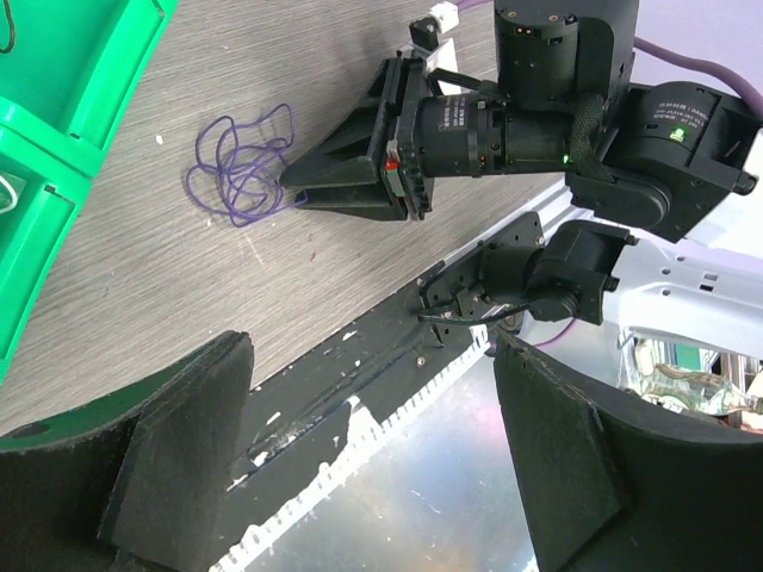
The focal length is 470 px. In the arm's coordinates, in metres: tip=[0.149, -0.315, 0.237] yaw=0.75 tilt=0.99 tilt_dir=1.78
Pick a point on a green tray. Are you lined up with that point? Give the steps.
Green tray: at (78, 60)
Where the gripper would land if lowered vertically: (174, 295)
Gap right in the image ≈ -0.053 m
Gap up in the image ≈ 0.141 m
Image right, in the arm's axes = (cos(yaw), sin(yaw)) = (cos(0.75), sin(0.75)) = (0.732, 0.682)
Image up, in the arm's axes = (-sin(yaw), cos(yaw)) = (-0.682, 0.732)
Move = gap right × image right + gap up × image up = -0.053 × (0.732, 0.682) + 0.141 × (-0.682, 0.732) = (-0.135, 0.067) m
New position = tip + move = (0.149, -0.315) + (-0.135, 0.067) = (0.014, -0.248) m
Distance to move = √((-0.135)² + 0.067²) = 0.151 m
Lined up (within 0.02 m)? 0.151 ≥ 0.02, so no
